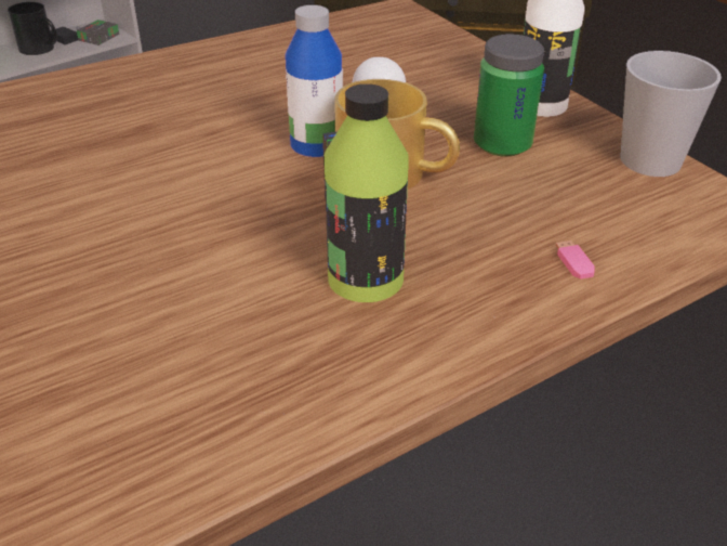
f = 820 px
the plug @ x=575, y=260 to the jar @ x=509, y=94 straight line - 0.188 m
the plug @ x=575, y=260 or the bottle @ x=366, y=199 farther away - The plug
depth margin the surface at x=666, y=492 over the cup @ x=663, y=109 - 0.600 m
sensor-to-jar @ x=509, y=94 distance - 0.767 m
foreground pick, the surface at x=290, y=143 vs the surface at x=699, y=156 - The surface at x=290, y=143
3D distance between the surface at x=137, y=313 and the surface at x=298, y=314 - 0.120 m
range the cup @ x=663, y=109 to the bottle @ x=366, y=199 - 0.326 m
